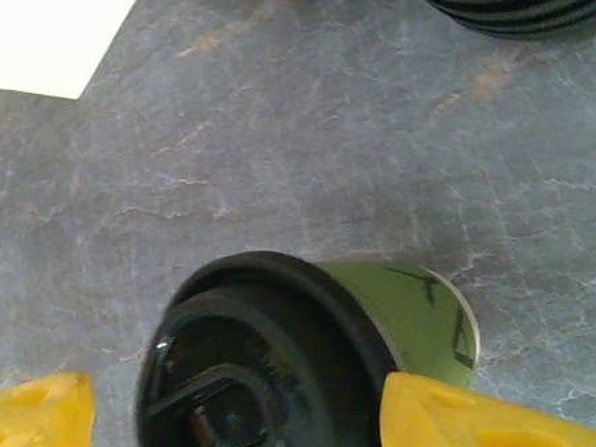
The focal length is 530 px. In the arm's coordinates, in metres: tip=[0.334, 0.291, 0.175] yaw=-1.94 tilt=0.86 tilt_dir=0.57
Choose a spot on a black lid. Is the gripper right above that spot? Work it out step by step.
Black lid: at (257, 403)
Spot straight below the gripper: (367, 347)
Error right in the image ≈ -0.025 m
Error up in the image ≈ -0.017 m
Image right, in the arm's axes = (cos(yaw), sin(yaw)) = (cos(-1.94), sin(-1.94)) = (-0.361, -0.933)
Image up, in the arm's axes = (-sin(yaw), cos(yaw)) = (0.933, -0.361)
Move = error right · image right + error up · image up = -0.025 · (-0.361, -0.933) + (-0.017) · (0.933, -0.361) = (-0.007, 0.029) m
Target = tip + move = (0.334, 0.291) + (-0.007, 0.029) = (0.327, 0.320) m
Distance to move = √((-0.007)² + 0.029²) = 0.030 m
Lined up (within 0.02 m)? 0.030 ≥ 0.02, so no
